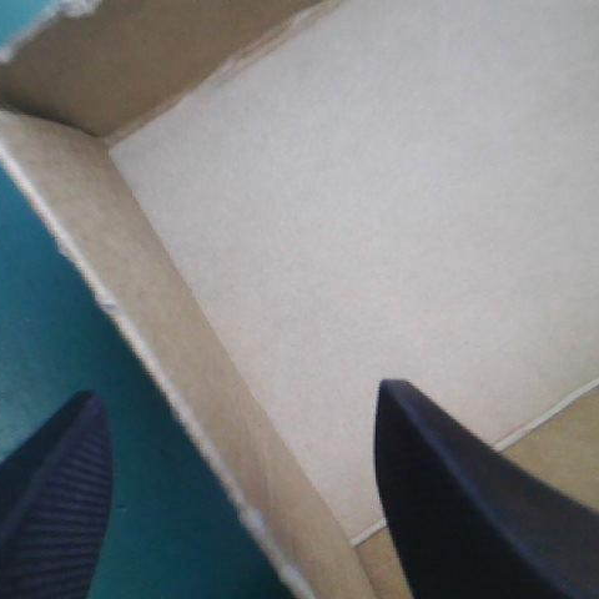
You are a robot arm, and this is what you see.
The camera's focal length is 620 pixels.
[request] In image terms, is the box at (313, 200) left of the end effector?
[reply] No
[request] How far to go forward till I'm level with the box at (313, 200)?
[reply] Approx. 12.9 cm.
